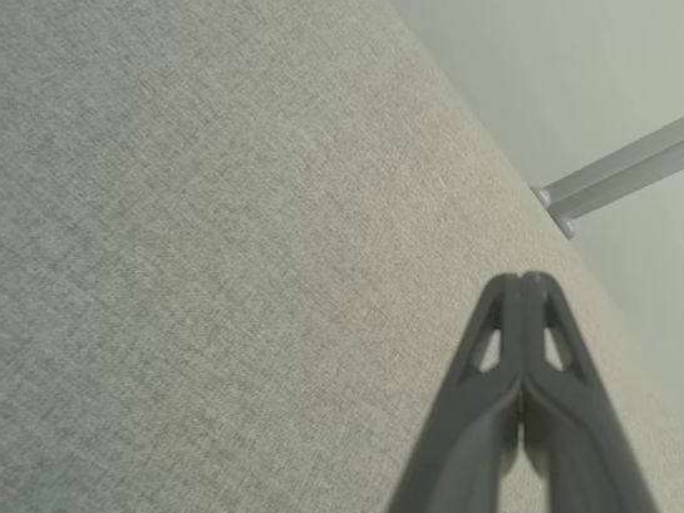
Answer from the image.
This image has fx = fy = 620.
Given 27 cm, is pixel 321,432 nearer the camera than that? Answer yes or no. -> Yes
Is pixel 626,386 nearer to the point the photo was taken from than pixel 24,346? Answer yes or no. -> No
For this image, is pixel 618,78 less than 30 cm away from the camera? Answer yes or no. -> No
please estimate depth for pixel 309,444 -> ~19.8 cm
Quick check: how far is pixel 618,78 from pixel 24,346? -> ~62.8 cm
